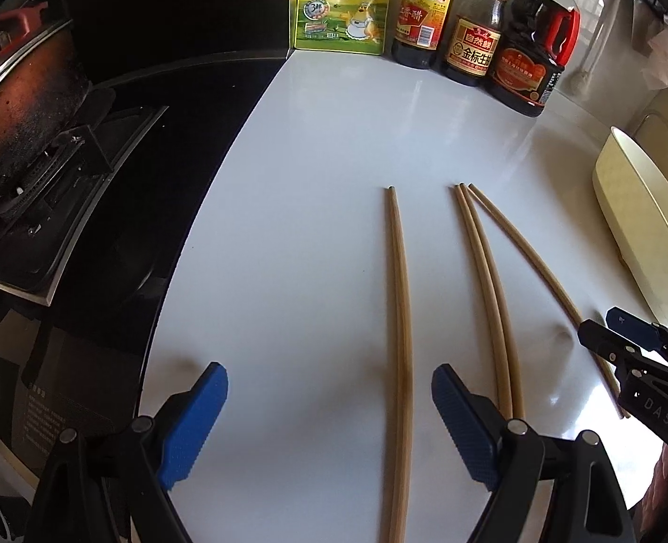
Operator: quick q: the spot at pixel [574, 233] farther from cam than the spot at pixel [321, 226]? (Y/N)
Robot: Y.
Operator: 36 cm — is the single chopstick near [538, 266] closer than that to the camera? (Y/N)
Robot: Y.
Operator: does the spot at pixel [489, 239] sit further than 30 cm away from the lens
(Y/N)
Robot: N.
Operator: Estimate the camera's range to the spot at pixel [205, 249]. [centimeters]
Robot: ~15.9 cm.
